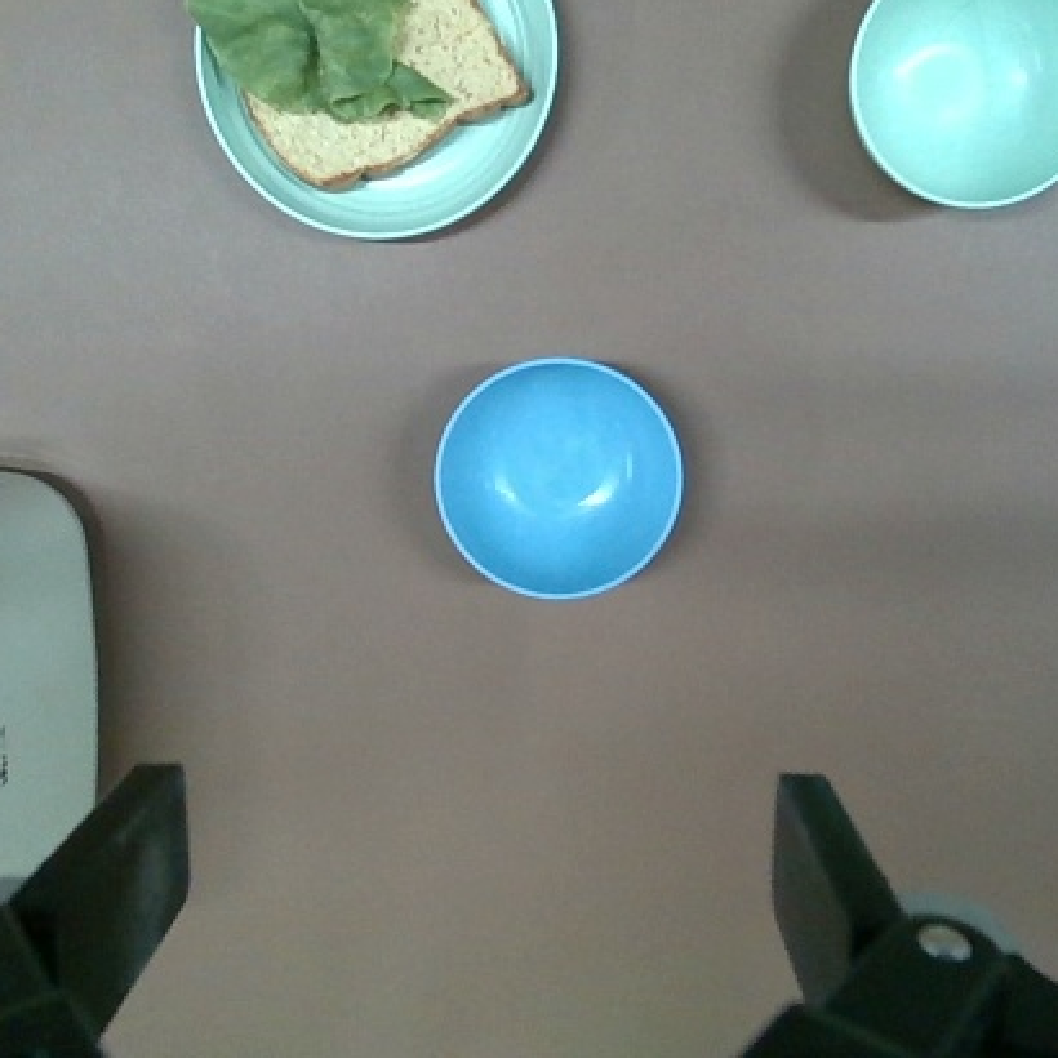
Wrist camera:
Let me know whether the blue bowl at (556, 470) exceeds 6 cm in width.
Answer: Yes.
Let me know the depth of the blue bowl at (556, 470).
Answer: 23.5 in or so.
